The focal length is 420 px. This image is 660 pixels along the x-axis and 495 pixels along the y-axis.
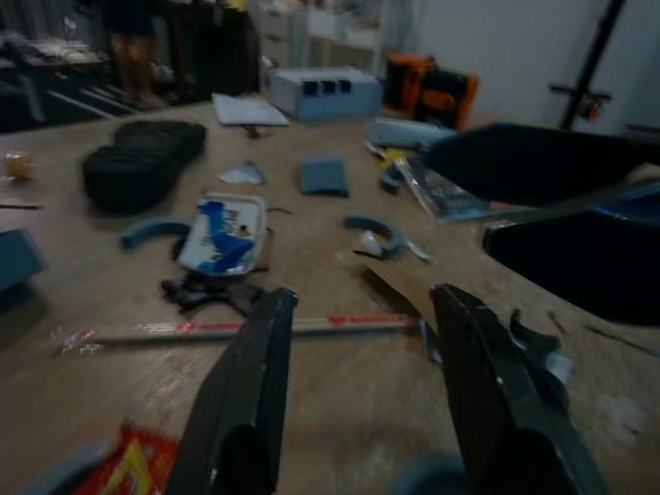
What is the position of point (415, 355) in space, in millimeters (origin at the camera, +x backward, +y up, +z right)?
(-268, -71, 52)

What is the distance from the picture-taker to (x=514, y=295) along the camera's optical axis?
1.102 ft

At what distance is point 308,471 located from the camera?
0.200m

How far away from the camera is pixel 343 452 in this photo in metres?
0.210

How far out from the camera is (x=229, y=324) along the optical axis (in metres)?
0.277

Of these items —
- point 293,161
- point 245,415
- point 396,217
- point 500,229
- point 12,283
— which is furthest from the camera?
point 293,161

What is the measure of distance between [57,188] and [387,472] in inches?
16.84

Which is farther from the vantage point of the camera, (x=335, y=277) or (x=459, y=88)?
(x=459, y=88)

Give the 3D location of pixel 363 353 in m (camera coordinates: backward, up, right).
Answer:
(-0.270, -0.070, 0.019)

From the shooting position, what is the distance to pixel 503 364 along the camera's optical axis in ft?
0.245

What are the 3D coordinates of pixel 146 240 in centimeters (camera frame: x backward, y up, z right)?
(-35.7, 0.4, -16.1)

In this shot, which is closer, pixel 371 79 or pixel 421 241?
pixel 421 241

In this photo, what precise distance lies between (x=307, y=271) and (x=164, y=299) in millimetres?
111

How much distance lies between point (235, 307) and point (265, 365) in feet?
0.730

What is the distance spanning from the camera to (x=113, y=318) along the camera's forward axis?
0.278 metres

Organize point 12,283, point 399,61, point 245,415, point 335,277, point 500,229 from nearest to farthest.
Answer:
point 245,415
point 500,229
point 12,283
point 335,277
point 399,61

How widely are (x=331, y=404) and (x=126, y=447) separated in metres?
0.105

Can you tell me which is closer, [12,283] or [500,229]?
[500,229]

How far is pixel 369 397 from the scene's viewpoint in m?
0.241

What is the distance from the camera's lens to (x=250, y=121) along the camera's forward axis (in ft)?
2.118

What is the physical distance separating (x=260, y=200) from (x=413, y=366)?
21.8 cm

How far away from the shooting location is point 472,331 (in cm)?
8.5

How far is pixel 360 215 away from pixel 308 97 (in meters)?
0.322
